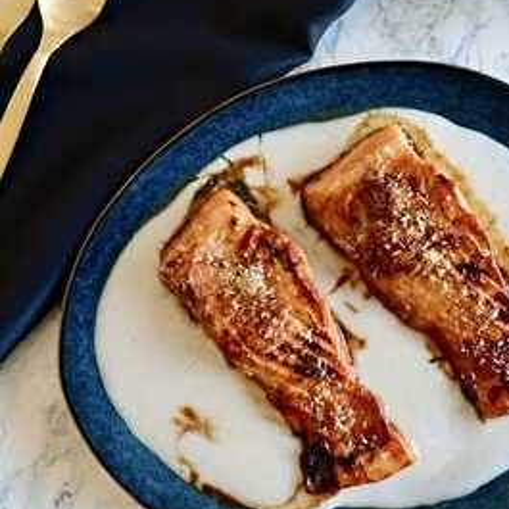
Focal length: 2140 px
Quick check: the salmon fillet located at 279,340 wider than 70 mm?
No.
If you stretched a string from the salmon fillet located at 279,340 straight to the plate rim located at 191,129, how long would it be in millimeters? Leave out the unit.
106
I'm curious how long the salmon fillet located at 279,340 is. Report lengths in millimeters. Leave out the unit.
147
